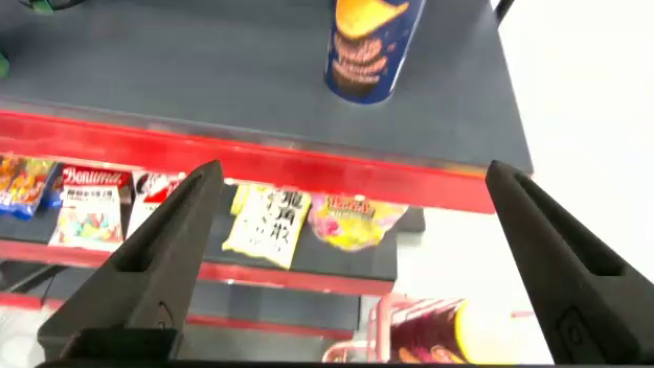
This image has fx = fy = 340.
How far away does the red-framed cart at pixel (382, 309) sit from the point where this was shot in mm? Answer: about 419 mm
Find the distance between the blue can at pixel (369, 43) and the camera. (in mm) Answer: about 244 mm
Of the spot at (639, 75) and the yellow lid at pixel (482, 335), which one is farther from the camera? Answer: the spot at (639, 75)
